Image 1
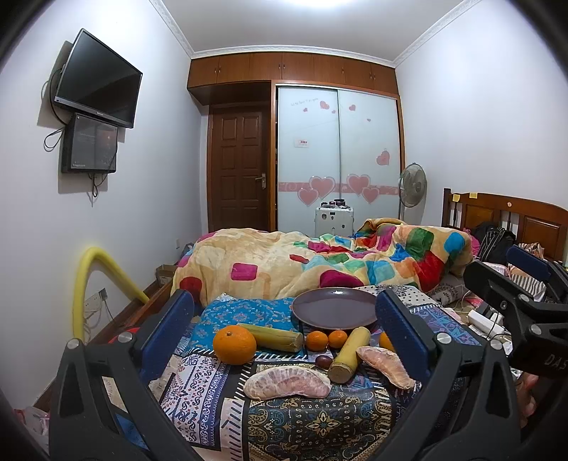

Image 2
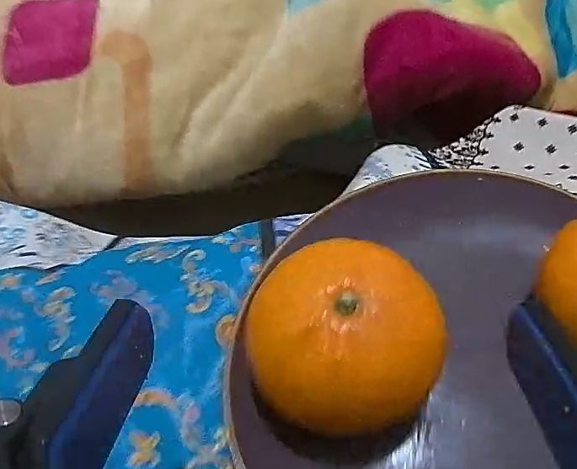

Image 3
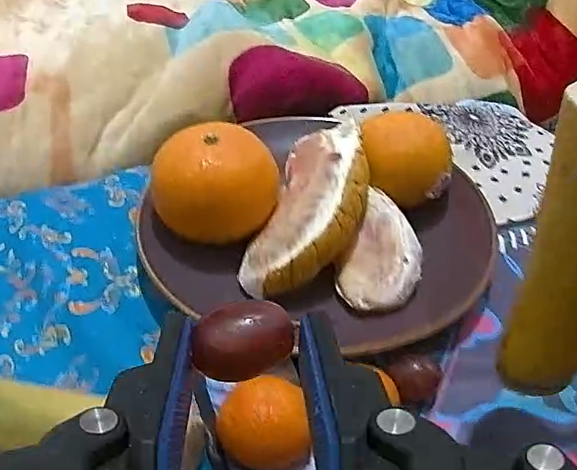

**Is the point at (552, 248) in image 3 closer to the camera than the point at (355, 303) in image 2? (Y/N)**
Y

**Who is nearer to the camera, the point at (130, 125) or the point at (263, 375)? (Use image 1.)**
the point at (263, 375)

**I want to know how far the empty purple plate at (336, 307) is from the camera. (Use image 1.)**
~44.8 centimeters

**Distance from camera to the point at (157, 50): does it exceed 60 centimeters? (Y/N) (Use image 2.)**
N

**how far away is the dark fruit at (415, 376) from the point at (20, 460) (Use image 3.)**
~16.1 centimeters

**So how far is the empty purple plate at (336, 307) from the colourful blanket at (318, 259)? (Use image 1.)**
~35.0 centimeters

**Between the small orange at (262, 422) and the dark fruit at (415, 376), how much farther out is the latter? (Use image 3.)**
~2.8 centimeters

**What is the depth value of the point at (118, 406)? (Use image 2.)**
~9.3 centimeters

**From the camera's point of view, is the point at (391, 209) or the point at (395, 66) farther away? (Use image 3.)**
the point at (395, 66)

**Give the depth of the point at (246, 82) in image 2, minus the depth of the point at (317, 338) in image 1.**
5.5 centimeters

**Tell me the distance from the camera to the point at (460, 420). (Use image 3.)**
~19.4 centimeters

